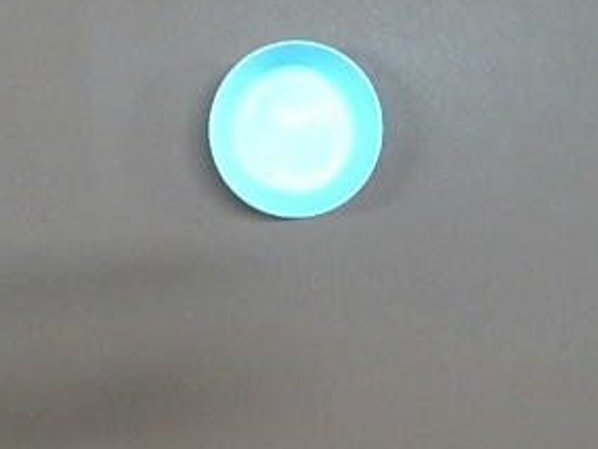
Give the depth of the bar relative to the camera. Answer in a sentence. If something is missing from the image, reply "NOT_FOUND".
NOT_FOUND
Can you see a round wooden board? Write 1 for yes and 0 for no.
0
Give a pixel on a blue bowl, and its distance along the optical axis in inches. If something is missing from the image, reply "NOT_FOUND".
(296, 129), 23.6 inches
